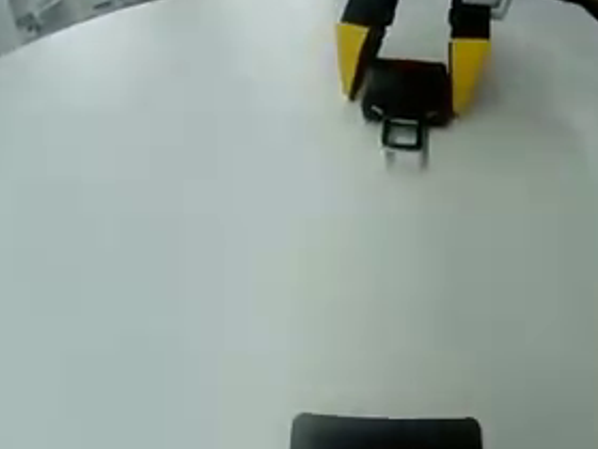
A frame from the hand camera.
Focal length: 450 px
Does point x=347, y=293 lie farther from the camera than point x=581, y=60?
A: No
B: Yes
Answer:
A
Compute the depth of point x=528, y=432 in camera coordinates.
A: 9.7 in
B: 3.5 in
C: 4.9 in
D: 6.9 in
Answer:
C
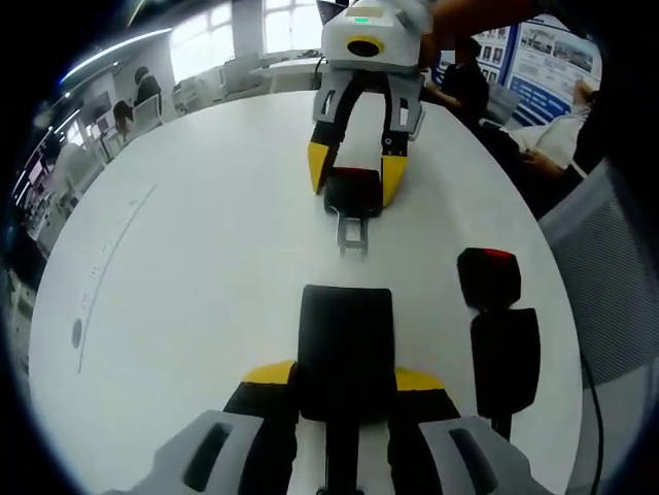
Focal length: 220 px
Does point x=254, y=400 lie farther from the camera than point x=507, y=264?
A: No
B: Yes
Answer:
A
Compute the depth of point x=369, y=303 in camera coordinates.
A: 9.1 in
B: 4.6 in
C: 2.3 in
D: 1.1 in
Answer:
B
